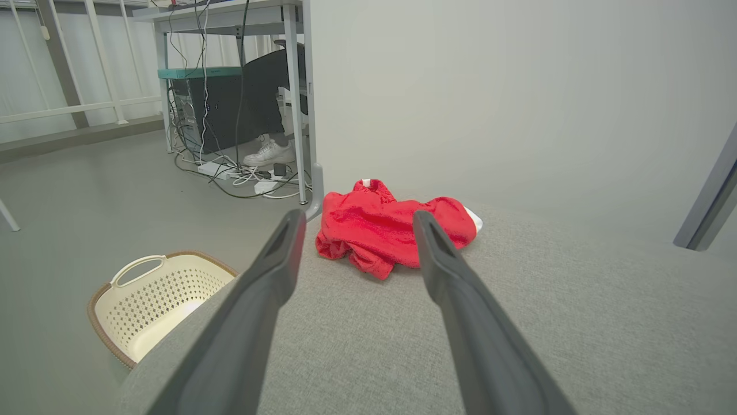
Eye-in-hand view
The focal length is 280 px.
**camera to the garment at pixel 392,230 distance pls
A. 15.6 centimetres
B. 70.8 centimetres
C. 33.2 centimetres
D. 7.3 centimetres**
C

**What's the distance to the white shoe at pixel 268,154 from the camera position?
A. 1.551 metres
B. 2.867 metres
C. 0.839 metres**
A

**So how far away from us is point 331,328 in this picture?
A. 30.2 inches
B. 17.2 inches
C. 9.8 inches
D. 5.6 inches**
C

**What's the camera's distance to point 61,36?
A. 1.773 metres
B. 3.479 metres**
A

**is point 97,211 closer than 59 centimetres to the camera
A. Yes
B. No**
B

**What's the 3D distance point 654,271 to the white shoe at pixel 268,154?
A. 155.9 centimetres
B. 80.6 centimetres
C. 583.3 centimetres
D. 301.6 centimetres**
A

